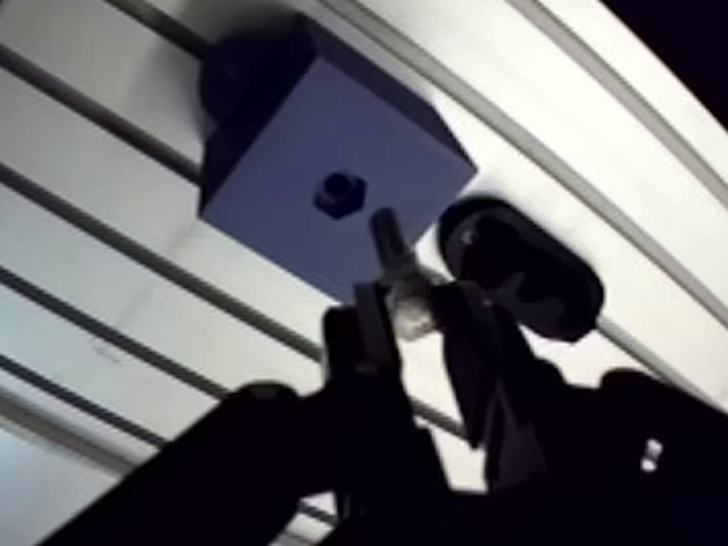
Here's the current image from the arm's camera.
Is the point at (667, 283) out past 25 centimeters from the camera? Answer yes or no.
yes

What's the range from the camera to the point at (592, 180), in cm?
37.8 centimeters

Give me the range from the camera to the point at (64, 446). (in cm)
40.9 centimeters

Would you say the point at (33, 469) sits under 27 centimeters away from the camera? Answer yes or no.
no

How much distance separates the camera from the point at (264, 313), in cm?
39.1 centimeters

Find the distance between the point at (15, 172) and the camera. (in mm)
338 millimeters

